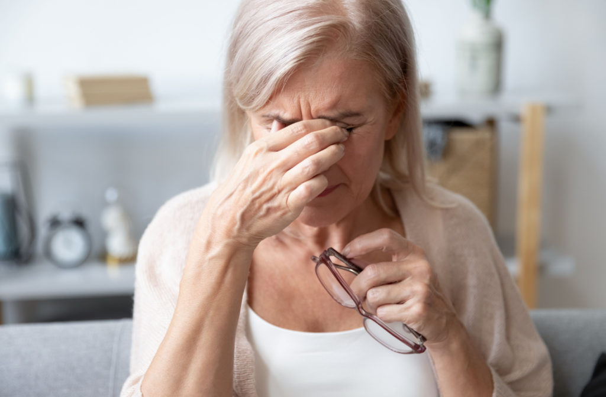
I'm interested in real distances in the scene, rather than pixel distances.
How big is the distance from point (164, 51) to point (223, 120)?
1327 mm

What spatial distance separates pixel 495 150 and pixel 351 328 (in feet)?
4.26

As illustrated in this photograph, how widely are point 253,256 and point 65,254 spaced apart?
1.37 metres

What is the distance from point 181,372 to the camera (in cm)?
104

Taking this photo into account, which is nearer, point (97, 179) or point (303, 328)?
point (303, 328)

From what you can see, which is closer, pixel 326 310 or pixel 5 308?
pixel 326 310

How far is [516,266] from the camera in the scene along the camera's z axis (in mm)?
2336

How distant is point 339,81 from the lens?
1011mm

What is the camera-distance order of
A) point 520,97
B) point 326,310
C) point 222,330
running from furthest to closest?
point 520,97 > point 326,310 > point 222,330

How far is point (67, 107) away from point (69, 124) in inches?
4.6

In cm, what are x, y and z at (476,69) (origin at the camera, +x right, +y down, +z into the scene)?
(61, -45, 232)

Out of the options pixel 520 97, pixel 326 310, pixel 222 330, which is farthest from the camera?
pixel 520 97

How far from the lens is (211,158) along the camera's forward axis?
8.18 feet

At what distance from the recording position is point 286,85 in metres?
1.01

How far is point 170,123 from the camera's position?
2543 mm

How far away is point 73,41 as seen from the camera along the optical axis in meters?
2.46

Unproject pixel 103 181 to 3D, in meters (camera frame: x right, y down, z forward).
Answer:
(-0.78, -0.07, 2.59)

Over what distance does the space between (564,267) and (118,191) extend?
1693 millimetres

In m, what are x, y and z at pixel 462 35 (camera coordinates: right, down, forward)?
(0.55, -0.56, 2.28)

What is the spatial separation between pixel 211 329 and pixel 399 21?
1.99 ft

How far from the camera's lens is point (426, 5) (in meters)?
2.46

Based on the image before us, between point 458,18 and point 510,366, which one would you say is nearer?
point 510,366

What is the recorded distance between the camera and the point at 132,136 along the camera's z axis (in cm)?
258
